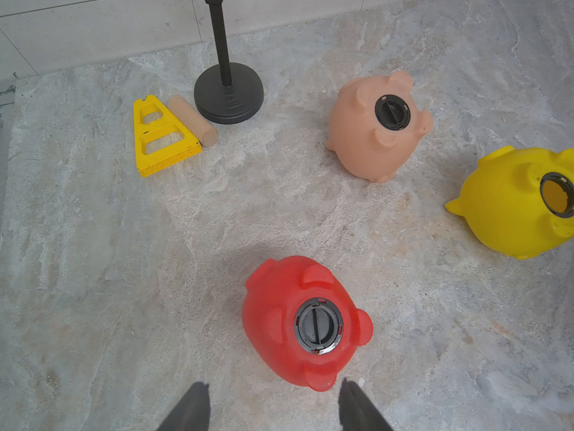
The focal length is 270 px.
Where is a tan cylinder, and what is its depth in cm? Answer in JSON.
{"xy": [192, 120], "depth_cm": 39.0}
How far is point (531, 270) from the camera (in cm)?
33.3
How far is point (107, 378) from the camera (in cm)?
29.4
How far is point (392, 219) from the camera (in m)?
0.357
